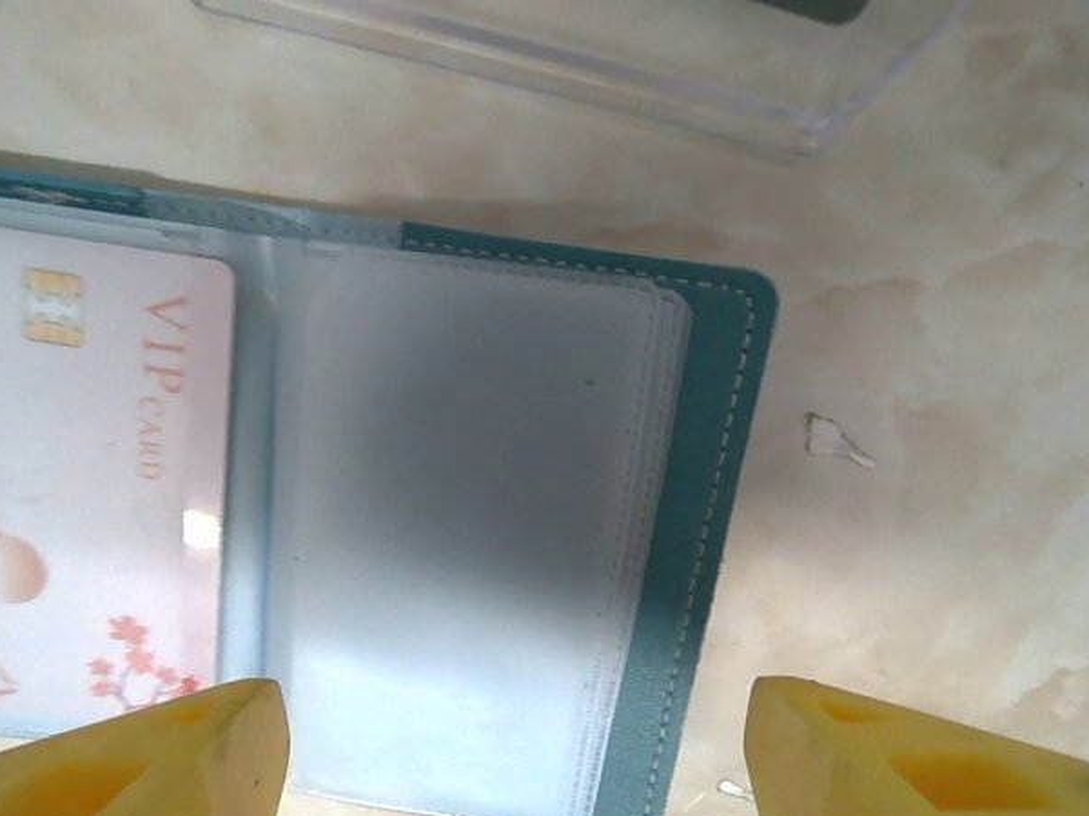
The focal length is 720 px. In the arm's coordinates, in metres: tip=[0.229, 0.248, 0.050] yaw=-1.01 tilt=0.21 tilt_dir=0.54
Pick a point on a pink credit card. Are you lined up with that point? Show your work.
Pink credit card: at (78, 490)
Going straight down, the gripper lands at: (516, 630)
Offset right in the picture ≈ -0.074 m
Offset up in the picture ≈ 0.020 m
Picture right, in the arm's axes = (cos(yaw), sin(yaw)) = (cos(-1.01), sin(-1.01)) = (0.532, -0.847)
Picture up, in the arm's axes = (-sin(yaw), cos(yaw)) = (0.847, 0.532)
Move = offset right * picture right + offset up * picture up = -0.074 * (0.532, -0.847) + 0.020 * (0.847, 0.532) = (-0.022, 0.073) m
New position = tip + move = (0.229, 0.248) + (-0.022, 0.073) = (0.207, 0.321) m
Distance to move = sqrt((-0.022)^2 + 0.073^2) = 0.076 m
Lined up (within 0.02 m)? 0.076 >= 0.02, so no
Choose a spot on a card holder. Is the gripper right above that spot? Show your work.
Card holder: at (705, 544)
Going straight down, the gripper lands at: (516, 630)
Offset right in the picture ≈ 0.030 m
Offset up in the picture ≈ 0.013 m
Picture right, in the arm's axes = (cos(yaw), sin(yaw)) = (cos(-1.01), sin(-1.01)) = (0.532, -0.847)
Picture up, in the arm's axes = (-sin(yaw), cos(yaw)) = (0.847, 0.532)
Move = offset right * picture right + offset up * picture up = 0.030 * (0.532, -0.847) + 0.013 * (0.847, 0.532) = (0.027, -0.018) m
New position = tip + move = (0.229, 0.248) + (0.027, -0.018) = (0.256, 0.230) m
Distance to move = sqrt(0.027^2 + (-0.018)^2) = 0.032 m
Lined up (within 0.02 m)? 0.032 >= 0.02, so no
